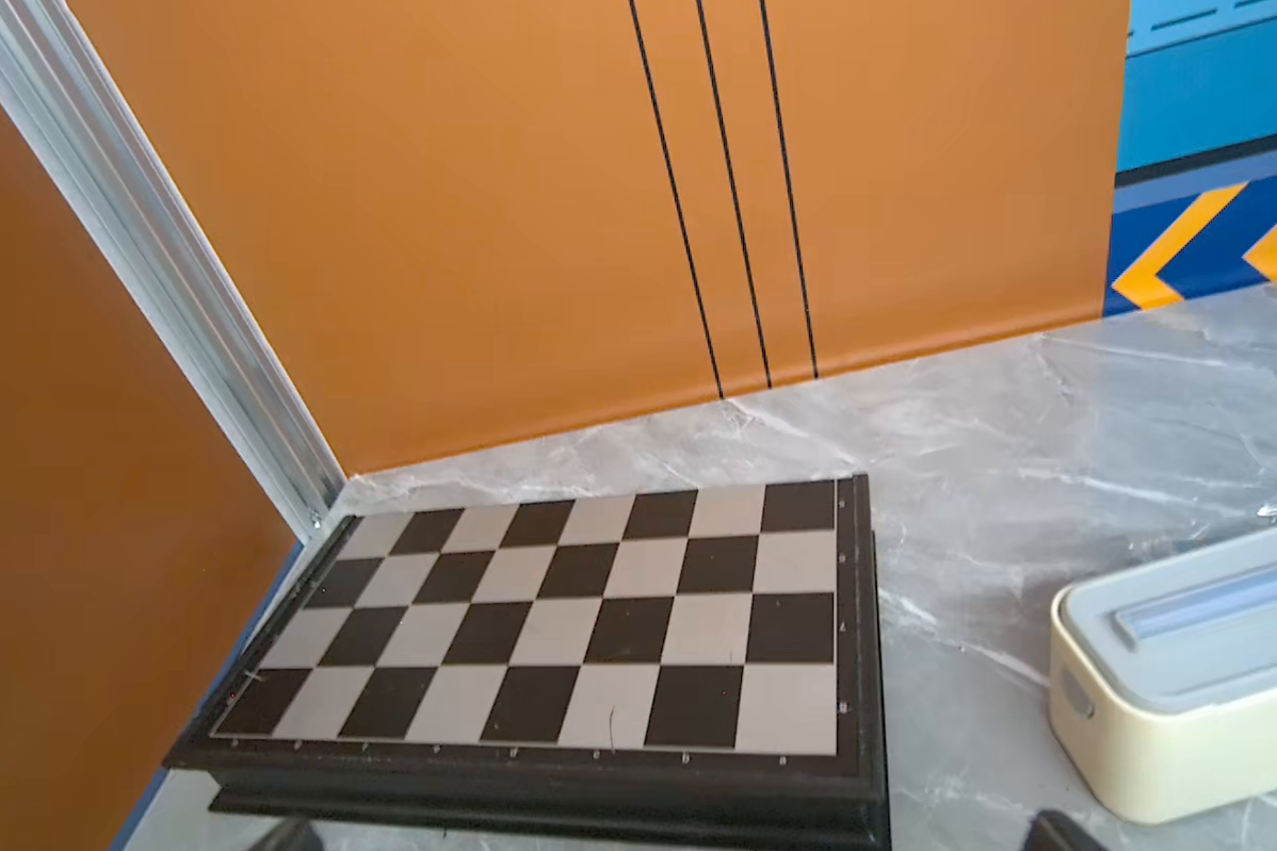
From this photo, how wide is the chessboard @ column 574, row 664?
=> Approximately 16.2cm.
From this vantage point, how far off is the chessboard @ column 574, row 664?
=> Approximately 30.5cm.
